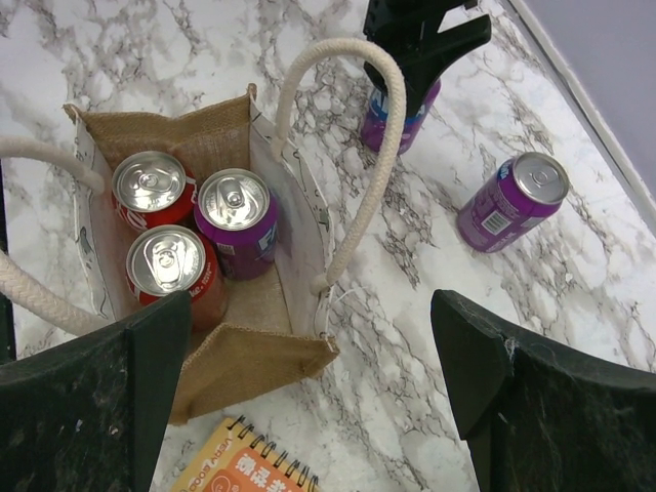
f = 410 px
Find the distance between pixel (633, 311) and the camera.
454 mm

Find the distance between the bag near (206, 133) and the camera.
314 mm

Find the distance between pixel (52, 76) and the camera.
465 mm

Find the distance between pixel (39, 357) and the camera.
86 mm

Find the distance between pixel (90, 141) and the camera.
282 mm

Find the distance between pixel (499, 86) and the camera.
559 mm

